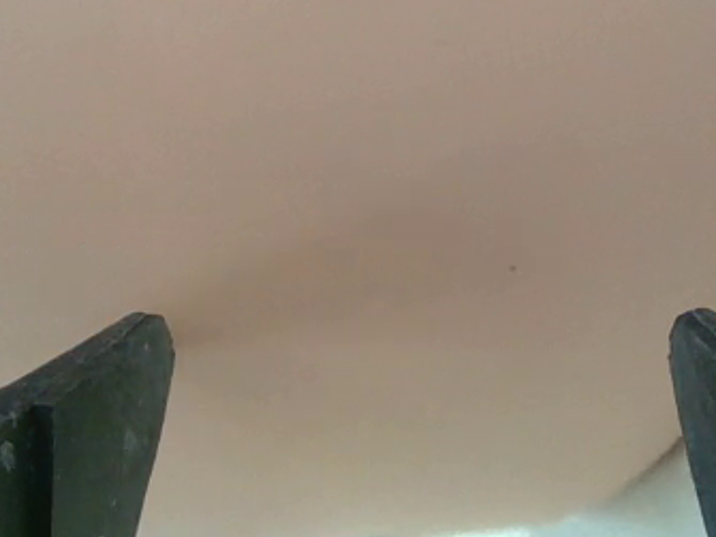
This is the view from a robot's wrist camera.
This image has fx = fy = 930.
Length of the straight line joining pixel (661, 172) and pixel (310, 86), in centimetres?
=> Roughly 7.5 centimeters.
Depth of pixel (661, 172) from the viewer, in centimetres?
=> Roughly 17.9 centimeters.
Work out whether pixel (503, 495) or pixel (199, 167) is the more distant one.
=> Pixel (503, 495).
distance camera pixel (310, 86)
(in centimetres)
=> Roughly 15.1 centimeters.
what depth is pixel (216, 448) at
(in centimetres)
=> Roughly 16.6 centimeters.
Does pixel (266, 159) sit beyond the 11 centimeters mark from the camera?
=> Yes.
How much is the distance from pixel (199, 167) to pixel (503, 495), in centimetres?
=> Roughly 10.5 centimeters.
